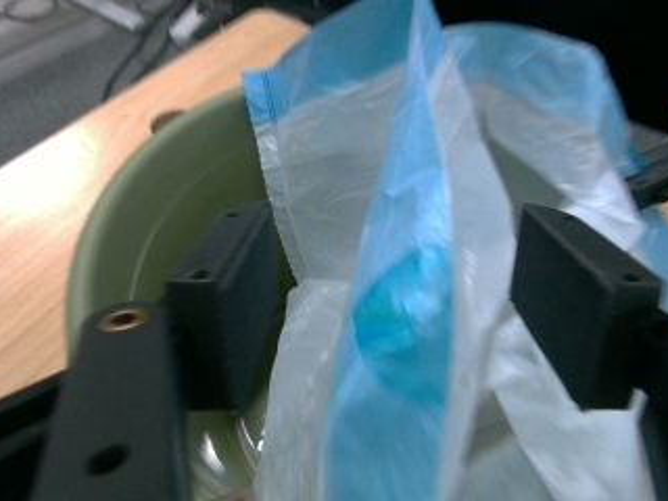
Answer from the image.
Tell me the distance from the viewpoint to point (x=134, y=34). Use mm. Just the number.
1664

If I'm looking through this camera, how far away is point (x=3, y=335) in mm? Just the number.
360

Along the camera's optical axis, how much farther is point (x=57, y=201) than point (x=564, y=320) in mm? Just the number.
352

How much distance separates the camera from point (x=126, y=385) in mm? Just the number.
61

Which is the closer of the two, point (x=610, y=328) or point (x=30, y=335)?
point (x=610, y=328)

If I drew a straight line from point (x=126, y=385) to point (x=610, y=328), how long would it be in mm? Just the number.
75

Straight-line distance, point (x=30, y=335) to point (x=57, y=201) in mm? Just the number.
136

